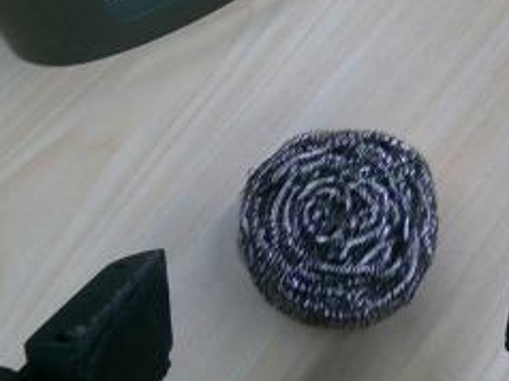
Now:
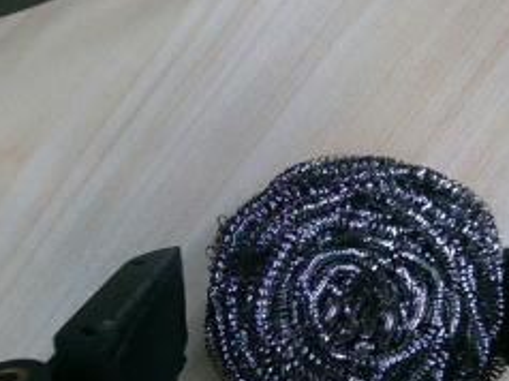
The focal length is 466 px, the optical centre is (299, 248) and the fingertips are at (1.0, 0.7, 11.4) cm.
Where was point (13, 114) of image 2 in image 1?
[109, 120]
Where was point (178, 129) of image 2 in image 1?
[222, 128]
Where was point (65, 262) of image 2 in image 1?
[139, 217]
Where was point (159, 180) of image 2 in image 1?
[208, 163]
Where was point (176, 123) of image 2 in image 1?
[221, 124]
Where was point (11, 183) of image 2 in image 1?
[105, 165]
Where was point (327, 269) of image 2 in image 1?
[316, 191]
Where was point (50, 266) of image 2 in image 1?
[128, 220]
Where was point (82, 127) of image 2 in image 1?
[155, 128]
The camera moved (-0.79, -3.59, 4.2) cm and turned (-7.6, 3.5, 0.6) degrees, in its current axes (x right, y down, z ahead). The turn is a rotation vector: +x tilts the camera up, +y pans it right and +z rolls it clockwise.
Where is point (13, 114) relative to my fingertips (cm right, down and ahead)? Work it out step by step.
In image 1: (109, 120)
Lens distortion: small
Without the rotation = (109, 120) rotated by (7.6, -3.5, -0.6) degrees = (63, 48)
Shift in y = 48 - 114 = -66 px
Pixels from centre = 48 - 248 = -200 px
Depth = (focal length * move down - pixels from centre * move ahead) / shift = (466 * (-3.59) - (-200) * 4.2) / (-66) = (-1672.94 - (-840)) / (-66) = -832.94 / (-66) = 12.6 cm
Right of the camera = (x - centre x) * depth / focal length = (13 - 299) * 12.6 / 466 = -7.7 cm
Down from the camera = (y - centre y) * depth / focal length = (114 - 248) * 12.6 / 466 = -3.6 cm
From the fingertips = (right, down, depth) - fingertips = (-7.7, -3.6, 12.6) - (1.0, 0.7, 11.4) = (-8.7, -4.3, 1.2) cm
Would the fingertips close on that exact spot? no
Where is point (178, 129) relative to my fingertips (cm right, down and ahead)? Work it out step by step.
In image 1: (222, 128)
Lens distortion: small
Without the rotation = (222, 128) rotated by (7.6, -3.5, -0.6) degrees = (187, 58)
Shift in y = 58 - 129 = -71 px
Pixels from centre = 58 - 248 = -190 px
Depth = (focal length * move down - pixels from centre * move ahead) / shift = (466 * (-3.59) - (-190) * 4.2) / (-71) = (-1672.94 - (-798)) / (-71) = -874.94 / (-71) = 12.3 cm
Right of the camera = (x - centre x) * depth / focal length = (178 - 299) * 12.3 / 466 = -3.2 cm
Down from the camera = (y - centre y) * depth / focal length = (129 - 248) * 12.3 / 466 = -3.1 cm
From the fingertips = (right, down, depth) - fingertips = (-3.2, -3.1, 12.3) - (1.0, 0.7, 11.4) = (-4.2, -3.8, 0.9) cm
Would the fingertips close on that exact spot? no
